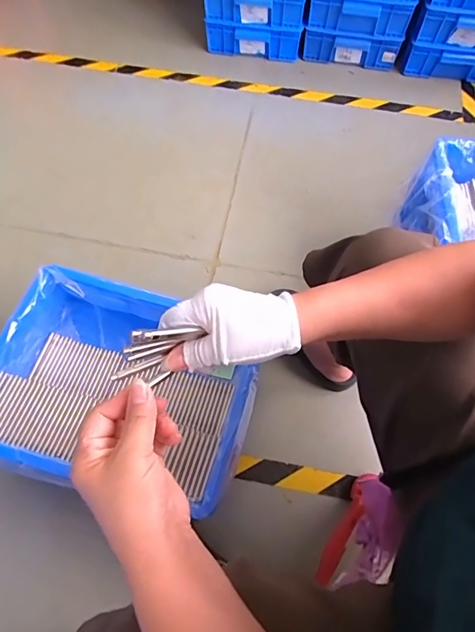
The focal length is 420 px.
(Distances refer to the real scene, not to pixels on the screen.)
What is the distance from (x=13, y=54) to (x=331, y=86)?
0.982 metres

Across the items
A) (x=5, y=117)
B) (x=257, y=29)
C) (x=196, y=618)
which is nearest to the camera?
(x=196, y=618)

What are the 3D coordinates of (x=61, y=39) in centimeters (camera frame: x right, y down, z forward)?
(-61.7, -97.6, 140.9)

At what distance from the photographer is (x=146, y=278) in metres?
1.016

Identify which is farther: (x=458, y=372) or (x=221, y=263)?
(x=221, y=263)

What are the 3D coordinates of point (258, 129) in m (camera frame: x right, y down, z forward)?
(0.064, -0.571, 1.217)

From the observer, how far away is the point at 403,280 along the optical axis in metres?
0.370

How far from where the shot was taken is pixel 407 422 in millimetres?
469

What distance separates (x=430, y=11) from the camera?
103.8 centimetres

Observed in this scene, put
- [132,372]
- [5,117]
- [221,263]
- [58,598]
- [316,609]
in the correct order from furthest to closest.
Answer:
[5,117] → [221,263] → [58,598] → [316,609] → [132,372]

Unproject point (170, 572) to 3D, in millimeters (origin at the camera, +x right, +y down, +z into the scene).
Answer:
(-43, 168, 296)

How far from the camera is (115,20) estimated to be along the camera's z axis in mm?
1270

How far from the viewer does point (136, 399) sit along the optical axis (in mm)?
338

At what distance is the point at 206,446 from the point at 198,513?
99 mm

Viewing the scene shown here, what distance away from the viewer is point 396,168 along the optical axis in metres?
1.156

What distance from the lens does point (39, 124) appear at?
1.295 meters

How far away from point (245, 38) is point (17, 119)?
76.3cm

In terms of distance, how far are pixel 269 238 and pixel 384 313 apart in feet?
1.934

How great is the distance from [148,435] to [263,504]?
0.527 m

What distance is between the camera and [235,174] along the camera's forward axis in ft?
3.587

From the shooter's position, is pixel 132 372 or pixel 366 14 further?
pixel 366 14

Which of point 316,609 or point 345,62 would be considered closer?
point 316,609

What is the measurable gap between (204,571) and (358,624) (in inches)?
8.00
